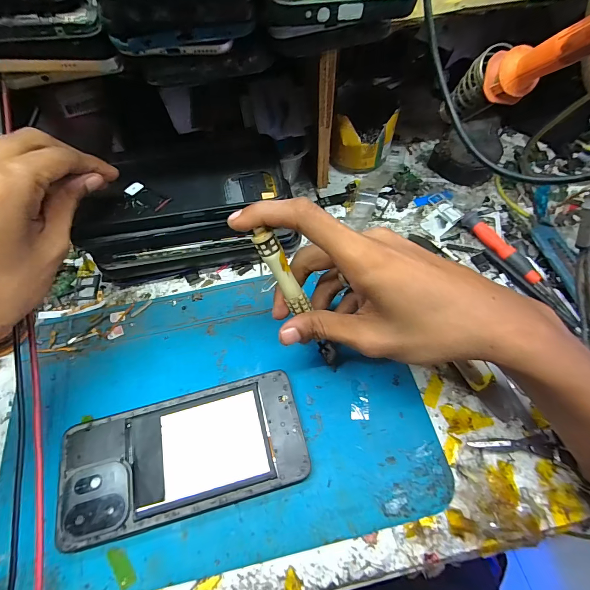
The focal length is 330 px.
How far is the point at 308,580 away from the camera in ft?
0.649

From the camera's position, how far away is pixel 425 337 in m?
0.171

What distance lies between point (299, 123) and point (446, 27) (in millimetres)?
303

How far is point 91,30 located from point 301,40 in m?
0.112

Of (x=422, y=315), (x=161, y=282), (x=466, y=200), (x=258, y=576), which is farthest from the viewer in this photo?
(x=466, y=200)

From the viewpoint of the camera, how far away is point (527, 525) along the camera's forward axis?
20.7 cm

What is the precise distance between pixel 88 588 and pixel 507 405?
294mm

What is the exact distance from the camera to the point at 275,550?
20.6 centimetres

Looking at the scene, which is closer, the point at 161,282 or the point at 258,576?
the point at 258,576

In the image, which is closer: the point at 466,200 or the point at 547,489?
the point at 547,489

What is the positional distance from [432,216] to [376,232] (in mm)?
170

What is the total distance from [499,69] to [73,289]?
1.237 feet

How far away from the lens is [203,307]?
0.287m

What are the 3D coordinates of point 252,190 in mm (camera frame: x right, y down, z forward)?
(-34, -84, 266)

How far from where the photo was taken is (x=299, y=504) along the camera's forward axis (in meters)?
0.216

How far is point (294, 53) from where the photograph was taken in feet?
0.667

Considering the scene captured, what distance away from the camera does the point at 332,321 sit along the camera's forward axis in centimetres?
19.8

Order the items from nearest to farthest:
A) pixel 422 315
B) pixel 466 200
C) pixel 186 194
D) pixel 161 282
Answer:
pixel 422 315 → pixel 186 194 → pixel 161 282 → pixel 466 200

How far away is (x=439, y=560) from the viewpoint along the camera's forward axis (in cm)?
20.1

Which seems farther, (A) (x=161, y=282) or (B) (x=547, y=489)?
(A) (x=161, y=282)

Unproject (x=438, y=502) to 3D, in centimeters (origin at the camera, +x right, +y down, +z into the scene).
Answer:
(9.1, 13.2, 21.3)

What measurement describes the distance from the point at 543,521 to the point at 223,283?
0.922 ft

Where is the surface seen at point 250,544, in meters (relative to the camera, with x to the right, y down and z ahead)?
(-0.028, 0.155, 0.208)
